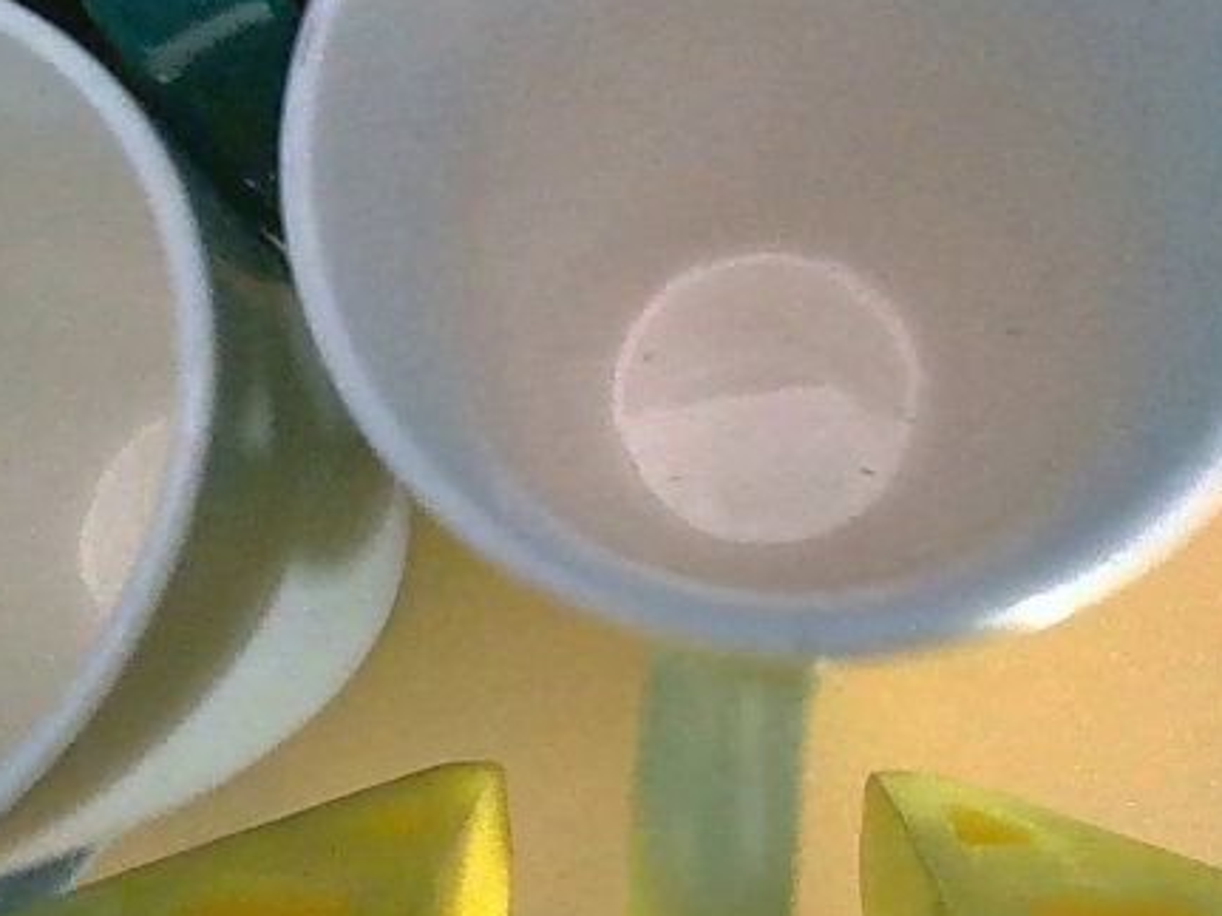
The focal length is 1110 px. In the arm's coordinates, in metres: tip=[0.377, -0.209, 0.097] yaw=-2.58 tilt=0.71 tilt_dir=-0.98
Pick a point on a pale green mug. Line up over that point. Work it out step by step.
Pale green mug: pixel (798, 310)
Where the gripper would land: (681, 829)
Offset right in the image ≈ 0.017 m
Offset up in the image ≈ 0.071 m
Image right, in the arm's axes = (cos(yaw), sin(yaw)) = (cos(-2.58), sin(-2.58)) = (-0.846, -0.533)
Image up, in the arm's axes = (-sin(yaw), cos(yaw)) = (0.533, -0.846)
Move = offset right · image right + offset up · image up = 0.017 · (-0.846, -0.533) + 0.071 · (0.533, -0.846) = (0.023, -0.069) m
Goal = tip + move = (0.377, -0.209) + (0.023, -0.069) = (0.400, -0.278) m
Distance to move = √(0.023² + (-0.069)²) = 0.073 m
Lined up already (within 0.02 m)? 0.073 ≥ 0.02, so no
